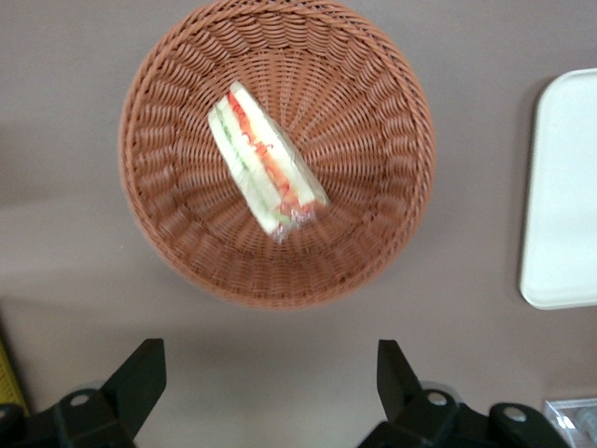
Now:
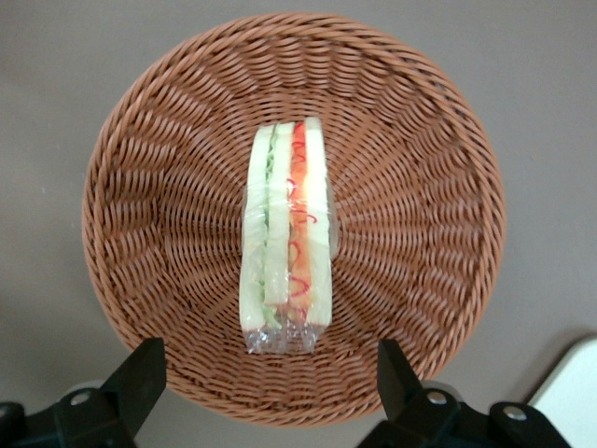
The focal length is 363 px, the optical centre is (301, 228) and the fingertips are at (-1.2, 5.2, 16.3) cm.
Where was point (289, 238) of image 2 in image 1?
[264, 166]
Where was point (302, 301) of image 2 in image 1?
[291, 196]
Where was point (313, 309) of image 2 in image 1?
[300, 195]
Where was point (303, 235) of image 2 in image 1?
[269, 159]
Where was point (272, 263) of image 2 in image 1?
[260, 186]
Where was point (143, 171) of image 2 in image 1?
[164, 194]
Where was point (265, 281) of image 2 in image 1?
[263, 199]
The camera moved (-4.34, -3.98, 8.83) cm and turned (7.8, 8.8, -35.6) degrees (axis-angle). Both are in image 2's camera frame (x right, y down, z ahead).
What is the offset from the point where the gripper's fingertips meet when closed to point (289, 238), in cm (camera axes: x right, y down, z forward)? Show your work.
Same point in image 1: (264, 166)
Lens distortion: small
Without the rotation = (264, 166) rotated by (-7.8, -8.8, 35.6) degrees = (240, 186)
Parallax in y = 186 − 238 = -52 px
Pixels from centre = 186 − 228 = -42 px
Depth = (focal length × move down − pixels from centre × move ahead) / parallax = (363 × (-3.98) − (-42) × 8.83) / (-52) = (-1444.74 − (-370.86)) / (-52) = -1073.88 / (-52) = 20.7 cm
Right of the camera = (x − centre x) × depth / focal length = (289 − 301) × 20.7 / 363 = -0.7 cm
Down from the camera = (y − centre y) × depth / focal length = (238 − 228) × 20.7 / 363 = 0.6 cm
Offset = (right, down, depth) − fingertips = (-0.7, 0.6, 20.7) − (-1.2, 5.2, 16.3) = (0.5, -4.6, 4.4) cm
Between the fingers? no
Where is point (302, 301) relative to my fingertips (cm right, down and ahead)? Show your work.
Same point in image 1: (291, 196)
Lens distortion: small
Without the rotation = (291, 196) rotated by (-7.8, -8.8, 35.6) degrees = (244, 226)
Parallax in y = 226 − 301 = -75 px
Pixels from centre = 226 − 228 = -2 px
Depth = (focal length × move down − pixels from centre × move ahead) / parallax = (363 × (-3.98) − (-2) × 8.83) / (-75) = (-1444.74 − (-17.66)) / (-75) = -1427.08 / (-75) = 19.0 cm
Right of the camera = (x − centre x) × depth / focal length = (302 − 301) × 19.0 / 363 = 0.1 cm
Down from the camera = (y − centre y) × depth / focal length = (301 − 228) × 19.0 / 363 = 3.8 cm
Offset = (right, down, depth) − fingertips = (0.1, 3.8, 19.0) − (-1.2, 5.2, 16.3) = (1.3, -1.4, 2.7) cm
Between the fingers? no
